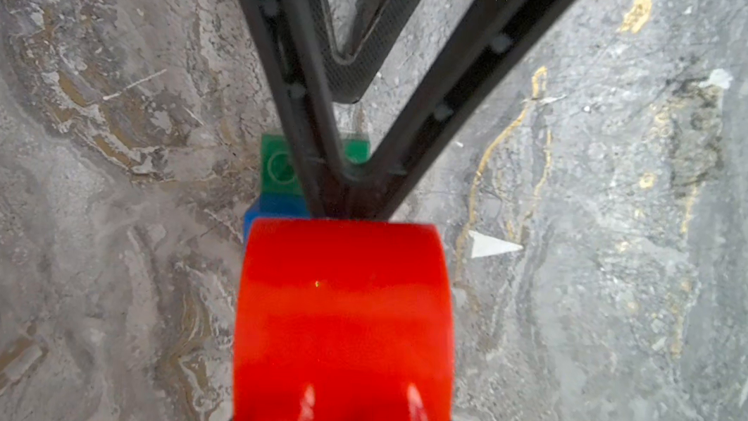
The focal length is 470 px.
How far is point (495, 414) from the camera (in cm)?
18.6
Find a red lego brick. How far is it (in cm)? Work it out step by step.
Pixel: (342, 393)
Endpoints: (234, 394), (450, 400)
Size in the image = √((450 − 234)² + (400 − 394)²) = 216 px
Real size ≈ 3.2 cm
Distance from the camera = focal length × real size ÷ size in the image = 470 × 3.2 ÷ 216 = 7.0 cm
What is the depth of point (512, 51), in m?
0.080
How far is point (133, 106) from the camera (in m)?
0.176
